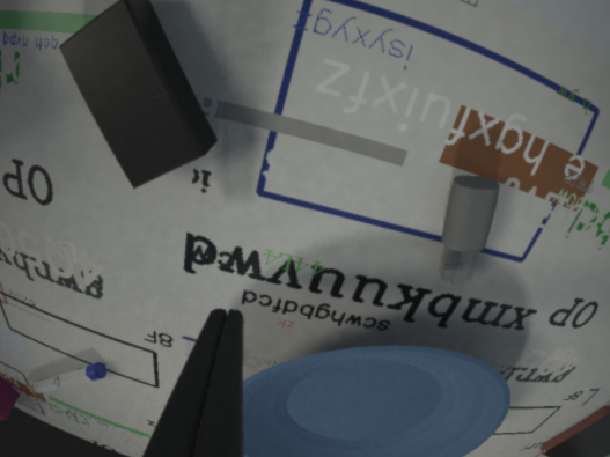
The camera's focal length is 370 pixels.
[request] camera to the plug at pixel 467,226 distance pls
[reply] roughly 4.5 inches
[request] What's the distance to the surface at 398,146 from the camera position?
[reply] roughly 4.5 inches
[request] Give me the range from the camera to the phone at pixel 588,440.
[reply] roughly 8.7 inches
